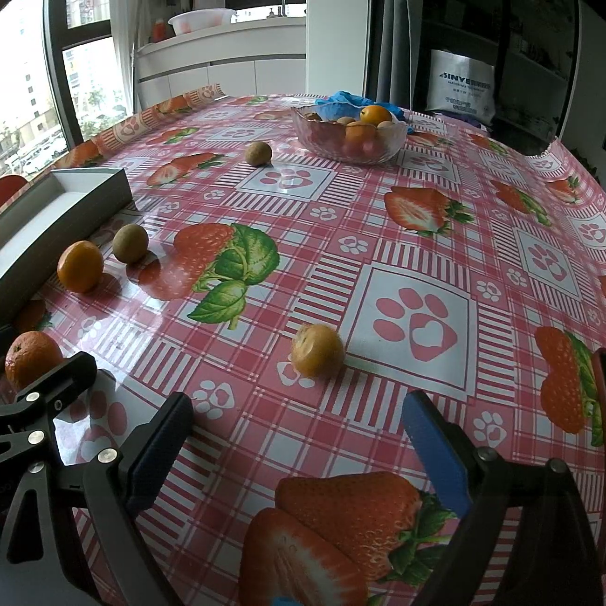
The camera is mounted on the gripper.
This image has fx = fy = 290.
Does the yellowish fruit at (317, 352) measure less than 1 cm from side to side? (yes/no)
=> no
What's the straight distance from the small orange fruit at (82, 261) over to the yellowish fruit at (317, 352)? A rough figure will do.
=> around 16 cm
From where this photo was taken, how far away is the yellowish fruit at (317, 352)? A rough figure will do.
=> around 11 cm
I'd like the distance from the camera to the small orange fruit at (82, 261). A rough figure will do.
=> around 14 cm
